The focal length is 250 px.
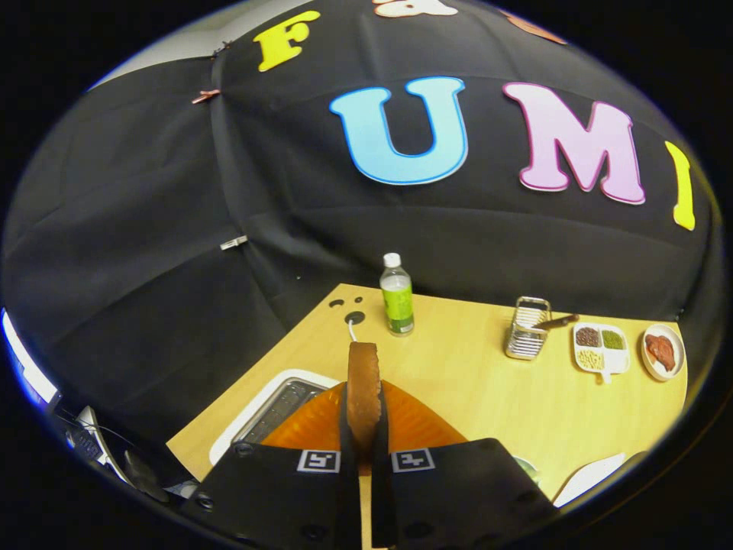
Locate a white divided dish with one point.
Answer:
(601, 347)

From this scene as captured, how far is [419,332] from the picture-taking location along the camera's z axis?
57.1cm

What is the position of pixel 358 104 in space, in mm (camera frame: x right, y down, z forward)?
(-20, -487, 482)

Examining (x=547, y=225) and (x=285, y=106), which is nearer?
(x=547, y=225)

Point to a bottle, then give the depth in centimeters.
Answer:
(397, 295), 51.1 centimeters

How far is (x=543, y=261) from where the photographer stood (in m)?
0.521

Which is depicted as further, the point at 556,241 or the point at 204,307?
the point at 204,307

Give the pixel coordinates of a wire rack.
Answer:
(528, 328)

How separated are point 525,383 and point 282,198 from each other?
88.0cm

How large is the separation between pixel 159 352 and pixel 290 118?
894 mm

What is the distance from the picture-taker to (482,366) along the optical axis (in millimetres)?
435

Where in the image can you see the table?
(482, 382)

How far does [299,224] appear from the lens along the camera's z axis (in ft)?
2.624

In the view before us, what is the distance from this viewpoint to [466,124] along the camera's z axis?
1.401ft

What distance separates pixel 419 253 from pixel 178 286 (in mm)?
741

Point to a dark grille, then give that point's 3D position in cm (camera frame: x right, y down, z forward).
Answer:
(276, 405), at (-11.9, 19.3, 27.0)

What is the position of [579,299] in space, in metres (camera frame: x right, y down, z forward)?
(0.594, 0.070, 0.506)

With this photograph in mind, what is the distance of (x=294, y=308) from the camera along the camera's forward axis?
3.227ft

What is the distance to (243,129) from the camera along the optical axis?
63.4 centimetres

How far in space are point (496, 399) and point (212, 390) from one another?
89.0cm

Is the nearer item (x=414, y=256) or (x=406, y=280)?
(x=406, y=280)

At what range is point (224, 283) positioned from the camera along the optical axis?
769 mm
